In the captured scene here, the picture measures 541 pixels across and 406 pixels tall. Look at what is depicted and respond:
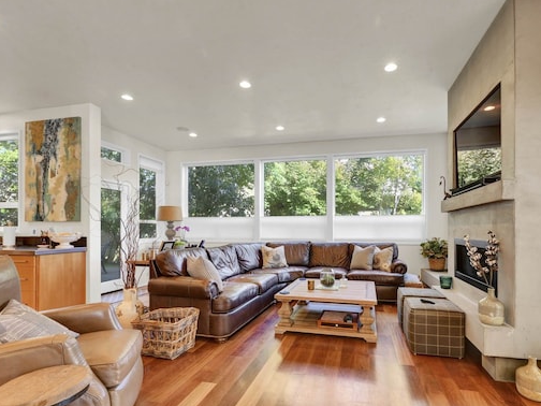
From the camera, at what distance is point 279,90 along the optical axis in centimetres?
356

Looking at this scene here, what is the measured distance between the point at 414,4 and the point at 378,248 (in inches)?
142

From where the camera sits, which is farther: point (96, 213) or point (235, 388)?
point (96, 213)

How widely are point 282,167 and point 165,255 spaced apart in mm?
3345

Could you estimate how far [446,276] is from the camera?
122 inches

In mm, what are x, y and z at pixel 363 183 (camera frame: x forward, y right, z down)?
(5407, 1834, -387)

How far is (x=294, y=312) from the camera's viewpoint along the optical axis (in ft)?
11.1

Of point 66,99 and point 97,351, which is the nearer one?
point 97,351

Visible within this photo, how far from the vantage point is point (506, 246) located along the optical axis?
78.0 inches

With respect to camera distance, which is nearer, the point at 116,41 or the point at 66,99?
the point at 116,41

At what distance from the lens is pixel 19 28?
2592mm

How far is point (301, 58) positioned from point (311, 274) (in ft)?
10.0

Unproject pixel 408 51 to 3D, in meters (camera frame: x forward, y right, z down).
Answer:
(2.61, 1.32, -1.44)

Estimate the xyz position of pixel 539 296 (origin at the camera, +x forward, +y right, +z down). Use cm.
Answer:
(182, 191, 66)

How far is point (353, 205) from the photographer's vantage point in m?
5.45

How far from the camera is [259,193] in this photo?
612 cm

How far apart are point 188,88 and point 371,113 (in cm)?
255

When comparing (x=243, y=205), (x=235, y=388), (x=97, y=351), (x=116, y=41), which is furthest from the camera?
(x=243, y=205)

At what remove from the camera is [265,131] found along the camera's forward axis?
5.20m

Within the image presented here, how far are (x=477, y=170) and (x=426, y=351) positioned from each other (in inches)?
68.6

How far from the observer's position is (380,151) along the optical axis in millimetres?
5241

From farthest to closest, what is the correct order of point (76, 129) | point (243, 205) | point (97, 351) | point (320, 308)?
point (243, 205) → point (76, 129) → point (320, 308) → point (97, 351)

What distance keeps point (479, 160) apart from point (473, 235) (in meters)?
0.72
